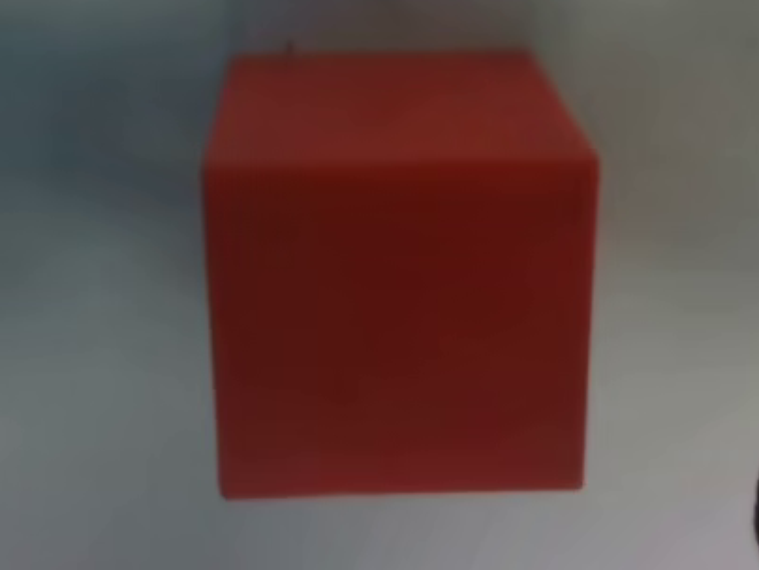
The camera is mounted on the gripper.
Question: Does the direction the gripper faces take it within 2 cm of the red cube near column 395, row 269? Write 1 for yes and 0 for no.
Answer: 1

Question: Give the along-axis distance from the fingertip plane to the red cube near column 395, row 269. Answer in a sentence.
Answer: Only counting the approach direction, the red cube near column 395, row 269 is forward of the fingertip plane by 18 mm.

